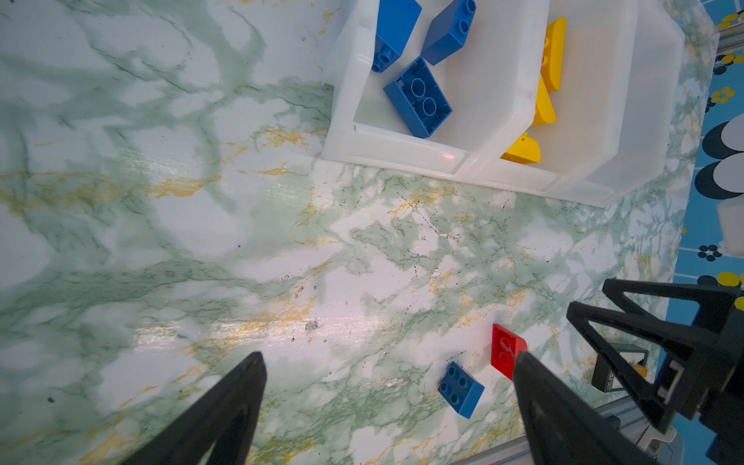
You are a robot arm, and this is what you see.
Operator: Does the hand's line of travel pass the blue lego seen at 414,92 at a distance of 40 millimetres or less?
Robot: No.
Operator: Sideways adjustment for the blue brick seen at 448,30?
Robot: 46 millimetres to the right.
Operator: What's the distance from the claw tips to the small red two-stud plastic brick seen at 507,344?
Robot: 246 millimetres.
Operator: Still short of the blue lego seen at 414,92 after the jaws advance 100 millimetres straight ahead?
Robot: Yes.
Operator: In the gripper's own coordinates, how far up or down is the blue brick seen at 448,30 from its approach axis?
Robot: 115 millimetres up.
